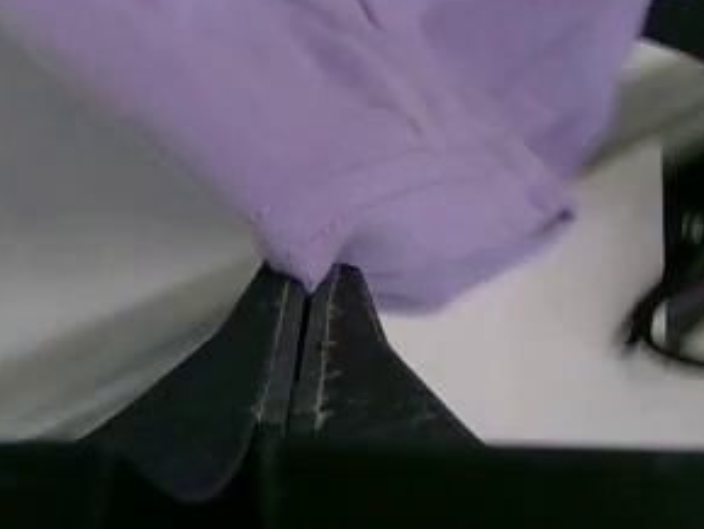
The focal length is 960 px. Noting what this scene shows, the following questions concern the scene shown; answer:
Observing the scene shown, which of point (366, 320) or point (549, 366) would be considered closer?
point (366, 320)

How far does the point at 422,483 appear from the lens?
34mm

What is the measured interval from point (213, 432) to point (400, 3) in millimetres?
246

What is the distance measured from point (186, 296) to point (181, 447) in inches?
9.53

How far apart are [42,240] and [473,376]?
0.712 feet

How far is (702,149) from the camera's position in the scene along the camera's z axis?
1.720 feet

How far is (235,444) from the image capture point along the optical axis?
0.081m

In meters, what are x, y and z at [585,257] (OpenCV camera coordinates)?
(0.114, -0.004, 0.470)

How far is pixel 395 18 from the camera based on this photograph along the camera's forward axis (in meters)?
0.304

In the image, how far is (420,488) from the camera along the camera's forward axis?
3.4cm

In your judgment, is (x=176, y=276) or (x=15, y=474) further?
(x=176, y=276)

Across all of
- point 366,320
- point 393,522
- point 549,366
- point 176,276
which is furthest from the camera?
point 549,366

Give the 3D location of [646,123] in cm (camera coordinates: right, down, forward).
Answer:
(15.0, -7.2, 48.4)

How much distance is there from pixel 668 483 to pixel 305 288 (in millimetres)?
98

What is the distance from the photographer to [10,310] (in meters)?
0.274

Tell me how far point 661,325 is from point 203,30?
35.7 cm

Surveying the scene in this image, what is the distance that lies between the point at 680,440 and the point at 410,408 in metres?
0.534

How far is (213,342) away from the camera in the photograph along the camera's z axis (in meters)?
0.109

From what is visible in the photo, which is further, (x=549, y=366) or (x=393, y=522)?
(x=549, y=366)

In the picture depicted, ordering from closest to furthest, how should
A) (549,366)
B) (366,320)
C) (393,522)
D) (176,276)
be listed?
(393,522)
(366,320)
(176,276)
(549,366)

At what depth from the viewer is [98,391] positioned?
12.01 inches

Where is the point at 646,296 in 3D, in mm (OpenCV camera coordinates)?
(158, 16, 517)

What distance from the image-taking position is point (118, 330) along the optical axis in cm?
30.3
